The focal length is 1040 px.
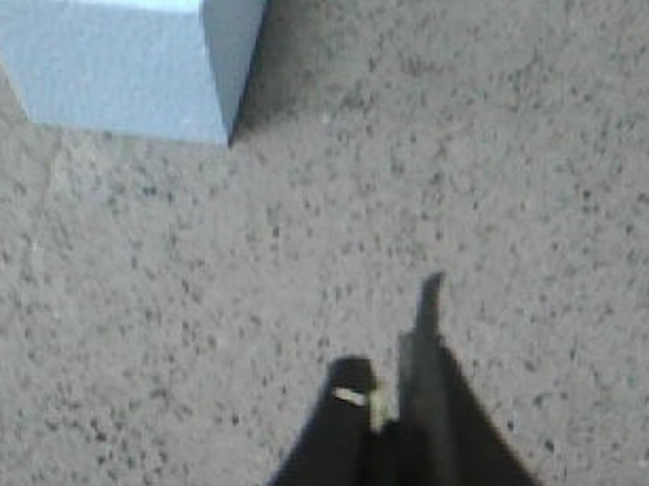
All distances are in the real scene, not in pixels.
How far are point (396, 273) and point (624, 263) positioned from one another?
6.1 cm

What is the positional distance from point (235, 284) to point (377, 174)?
0.166 ft

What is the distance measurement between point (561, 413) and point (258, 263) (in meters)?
0.087

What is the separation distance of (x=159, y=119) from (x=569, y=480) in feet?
0.476

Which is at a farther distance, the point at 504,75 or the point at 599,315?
the point at 504,75

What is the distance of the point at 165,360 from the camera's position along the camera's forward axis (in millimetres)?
269

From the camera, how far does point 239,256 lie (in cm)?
28.2

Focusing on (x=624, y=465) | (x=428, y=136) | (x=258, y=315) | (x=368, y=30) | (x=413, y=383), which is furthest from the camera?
(x=368, y=30)

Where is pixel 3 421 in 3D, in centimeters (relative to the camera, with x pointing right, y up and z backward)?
(-7.8, -4.3, -26.4)

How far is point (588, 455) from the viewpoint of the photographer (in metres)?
0.251

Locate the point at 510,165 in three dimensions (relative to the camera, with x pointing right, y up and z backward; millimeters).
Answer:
(52, 22, -291)

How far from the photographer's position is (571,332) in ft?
0.872

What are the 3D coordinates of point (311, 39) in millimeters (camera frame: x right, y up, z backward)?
(-4, 63, -318)

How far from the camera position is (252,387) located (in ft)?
0.867

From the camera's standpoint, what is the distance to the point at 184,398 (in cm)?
26.4

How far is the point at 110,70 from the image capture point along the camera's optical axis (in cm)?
27.6

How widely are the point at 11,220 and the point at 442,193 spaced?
0.119m

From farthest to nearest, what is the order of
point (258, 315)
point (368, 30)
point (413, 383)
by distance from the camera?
point (368, 30), point (258, 315), point (413, 383)

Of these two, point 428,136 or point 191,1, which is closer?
point 191,1

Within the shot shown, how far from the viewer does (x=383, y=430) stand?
9.9cm

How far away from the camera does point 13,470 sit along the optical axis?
10.16 inches

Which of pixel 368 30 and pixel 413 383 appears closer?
pixel 413 383

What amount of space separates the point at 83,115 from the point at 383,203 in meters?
0.090
